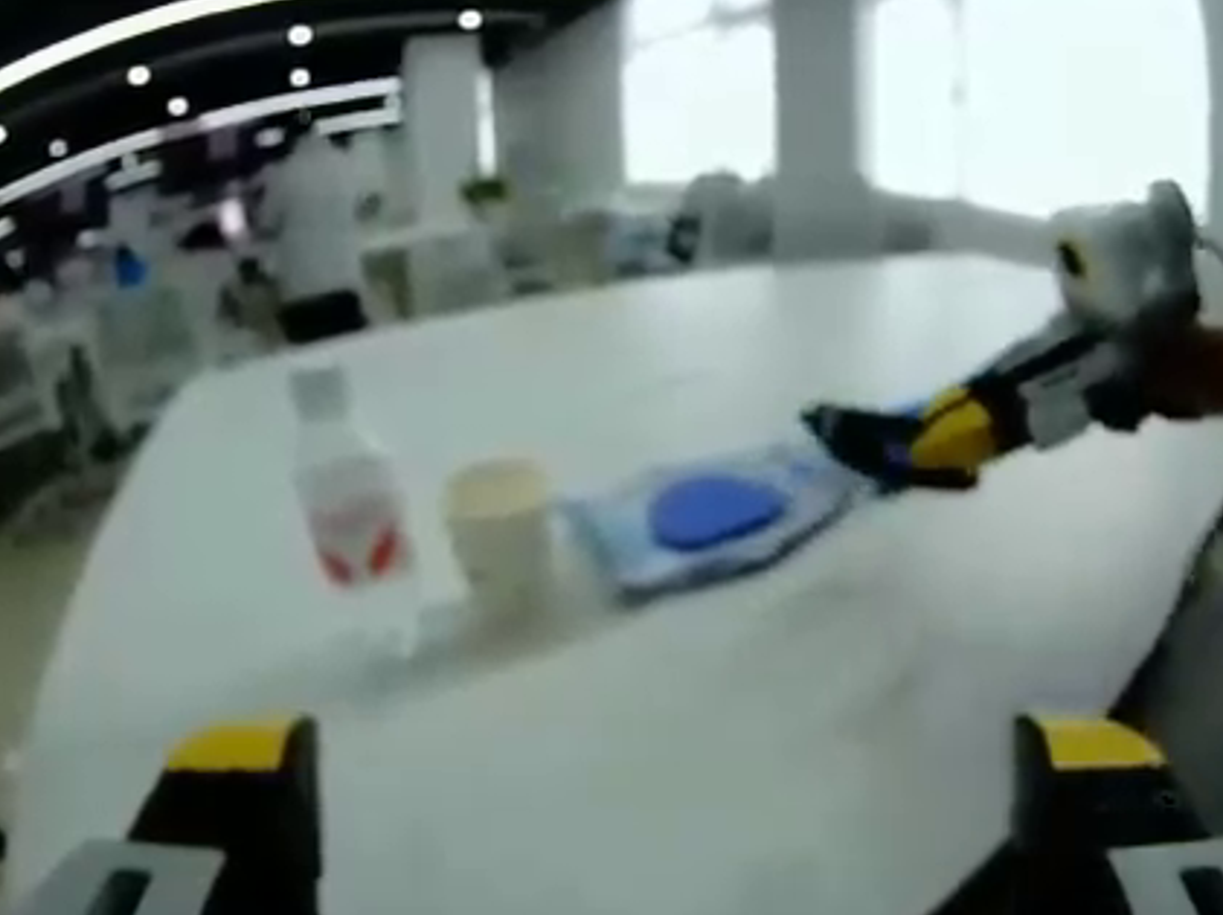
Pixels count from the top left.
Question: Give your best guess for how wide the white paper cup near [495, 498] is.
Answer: 5.6 cm

